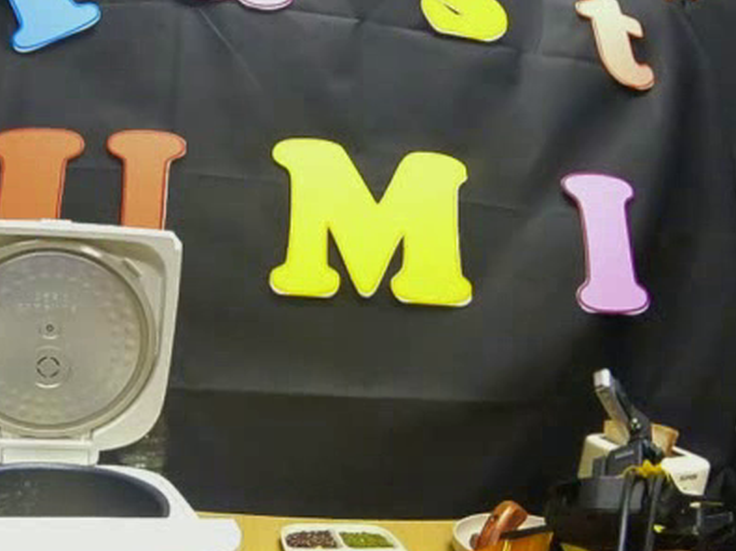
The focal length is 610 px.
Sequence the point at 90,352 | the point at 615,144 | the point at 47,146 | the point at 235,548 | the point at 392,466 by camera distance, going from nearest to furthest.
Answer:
1. the point at 235,548
2. the point at 90,352
3. the point at 47,146
4. the point at 392,466
5. the point at 615,144

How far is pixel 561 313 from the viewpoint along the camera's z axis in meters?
1.01

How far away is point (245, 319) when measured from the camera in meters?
0.88

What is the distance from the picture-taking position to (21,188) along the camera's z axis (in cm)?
79.9

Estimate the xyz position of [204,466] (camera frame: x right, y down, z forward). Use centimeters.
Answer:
(-23.9, 32.9, 83.4)

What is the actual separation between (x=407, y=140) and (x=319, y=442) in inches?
22.73

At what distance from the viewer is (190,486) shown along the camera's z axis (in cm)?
82.4

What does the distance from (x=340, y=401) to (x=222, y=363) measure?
196mm

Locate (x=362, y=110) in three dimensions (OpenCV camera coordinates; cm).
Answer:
(0.7, -31.4, 98.5)

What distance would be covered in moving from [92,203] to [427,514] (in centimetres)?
79.3

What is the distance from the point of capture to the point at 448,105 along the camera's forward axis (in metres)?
1.03

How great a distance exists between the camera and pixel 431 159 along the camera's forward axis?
3.297ft

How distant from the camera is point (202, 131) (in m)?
0.90

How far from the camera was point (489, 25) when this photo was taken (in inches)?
41.88

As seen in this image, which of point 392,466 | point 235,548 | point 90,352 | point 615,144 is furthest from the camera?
point 615,144

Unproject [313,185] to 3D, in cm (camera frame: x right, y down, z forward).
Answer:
(-8.0, -16.3, 94.4)

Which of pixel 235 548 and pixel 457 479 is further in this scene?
pixel 457 479

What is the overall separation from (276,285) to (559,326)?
494 millimetres

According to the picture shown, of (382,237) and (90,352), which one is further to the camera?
(382,237)

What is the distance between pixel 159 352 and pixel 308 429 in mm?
440

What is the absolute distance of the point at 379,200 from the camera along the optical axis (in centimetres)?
97.0

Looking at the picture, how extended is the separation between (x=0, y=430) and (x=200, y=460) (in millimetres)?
424

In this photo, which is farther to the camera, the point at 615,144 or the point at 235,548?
the point at 615,144
